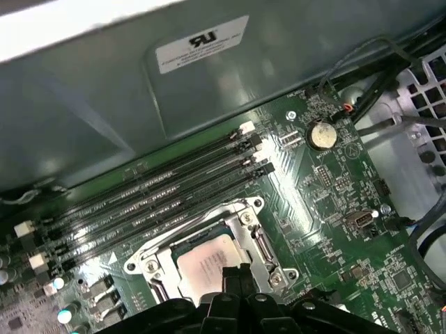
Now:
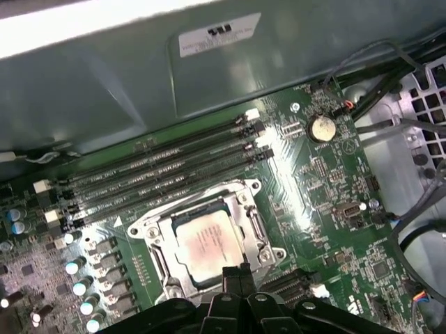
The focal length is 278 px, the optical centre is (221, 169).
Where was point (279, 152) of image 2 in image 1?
[279, 165]
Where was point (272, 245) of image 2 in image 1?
[282, 266]
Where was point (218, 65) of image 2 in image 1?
[205, 79]
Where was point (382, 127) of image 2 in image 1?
[383, 127]
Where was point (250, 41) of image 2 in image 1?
[237, 49]
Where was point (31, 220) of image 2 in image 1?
[16, 267]
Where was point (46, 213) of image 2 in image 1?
[30, 259]
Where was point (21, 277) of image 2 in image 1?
[8, 332]
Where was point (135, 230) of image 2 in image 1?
[132, 265]
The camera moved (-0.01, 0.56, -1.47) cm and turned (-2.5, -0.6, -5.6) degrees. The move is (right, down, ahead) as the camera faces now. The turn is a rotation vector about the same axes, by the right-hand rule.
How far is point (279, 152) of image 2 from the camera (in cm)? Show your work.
Match in image 1: (279, 165)
Lens distortion: small
With the camera's turn undone = (279, 165) rotated by (2.5, 0.6, 5.6) degrees = (283, 159)
Disparity in y = 159 - 152 = 7 px, too small to triangulate
Estimated depth ≈ 21.4 cm
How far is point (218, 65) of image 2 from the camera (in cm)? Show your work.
Match in image 1: (205, 79)
Lens distortion: small
With the camera's turn undone = (205, 79) rotated by (2.5, 0.6, 5.6) degrees = (217, 64)
Disparity in x = 217 - 218 = -1 px, too small to triangulate
Estimated depth ≈ 12.8 cm
